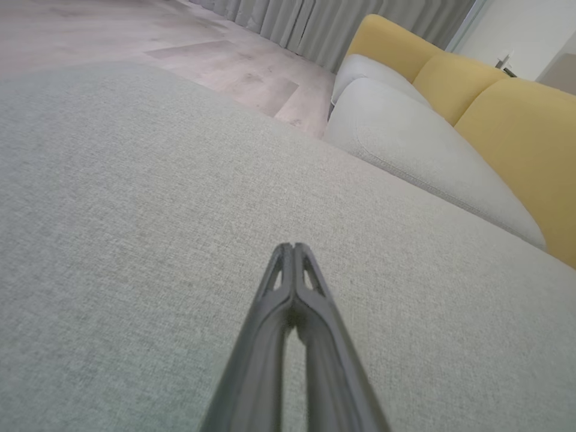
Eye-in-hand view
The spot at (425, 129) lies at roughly 884 mm from the camera.
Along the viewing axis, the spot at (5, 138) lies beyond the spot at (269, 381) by 128 mm.
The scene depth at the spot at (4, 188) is 158 mm.
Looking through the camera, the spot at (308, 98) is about 2074 mm away.
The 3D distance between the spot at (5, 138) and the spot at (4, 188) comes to 55 mm.
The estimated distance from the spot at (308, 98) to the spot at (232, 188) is 2012 mm.
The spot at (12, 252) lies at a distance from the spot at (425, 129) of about 966 mm.
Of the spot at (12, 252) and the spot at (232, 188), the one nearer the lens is the spot at (12, 252).
